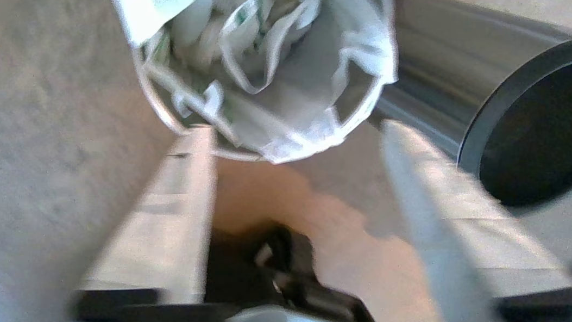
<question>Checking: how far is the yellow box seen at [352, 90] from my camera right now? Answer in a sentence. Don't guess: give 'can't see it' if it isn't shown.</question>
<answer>can't see it</answer>
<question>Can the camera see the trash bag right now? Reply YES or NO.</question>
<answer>YES</answer>
